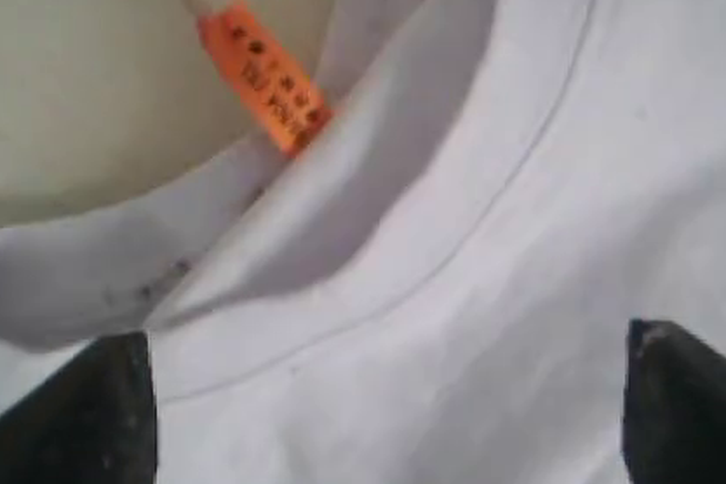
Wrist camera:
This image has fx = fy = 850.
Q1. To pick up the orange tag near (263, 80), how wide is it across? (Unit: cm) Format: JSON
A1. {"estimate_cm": 1.3}

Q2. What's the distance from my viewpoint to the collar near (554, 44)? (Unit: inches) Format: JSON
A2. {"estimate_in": 7.4}

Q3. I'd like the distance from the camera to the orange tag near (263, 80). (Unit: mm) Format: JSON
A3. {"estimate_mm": 180}

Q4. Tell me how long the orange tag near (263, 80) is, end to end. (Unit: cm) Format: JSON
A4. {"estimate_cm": 3.4}

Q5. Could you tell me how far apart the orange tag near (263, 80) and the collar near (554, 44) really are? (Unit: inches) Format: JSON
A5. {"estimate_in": 2.5}

